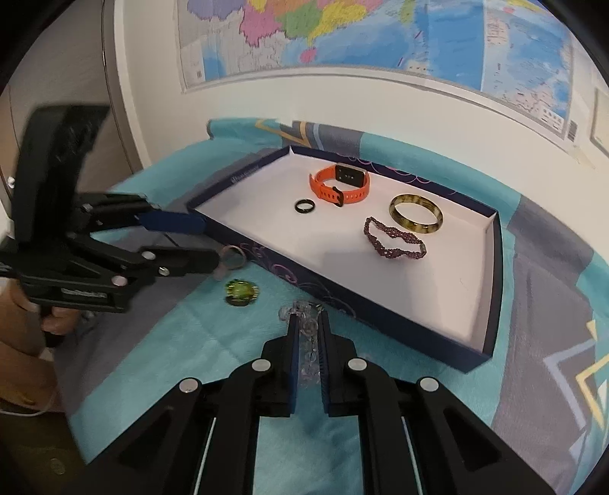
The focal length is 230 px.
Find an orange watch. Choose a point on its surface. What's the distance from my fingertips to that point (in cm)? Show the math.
Where the fingertips would meet: pixel (308, 326), depth ≈ 12.9 cm
Orange watch: pixel (352, 176), depth ≈ 26.7 cm
Ahead = object depth − fingertip depth = 26.7 − 12.9 = 13.8 cm
Right of the fingertips ≈ 5.4 cm
Down from the fingertips ≈ -14.2 cm
Distance = √(ahead² + right² + down²) = √(13.8² + 5.4² + (-14.2)²) = 20.5 cm
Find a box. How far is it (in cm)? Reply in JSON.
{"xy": [438, 303], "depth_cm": 16.0}
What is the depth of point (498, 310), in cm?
11.9
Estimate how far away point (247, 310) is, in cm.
16.7
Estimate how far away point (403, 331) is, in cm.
13.2
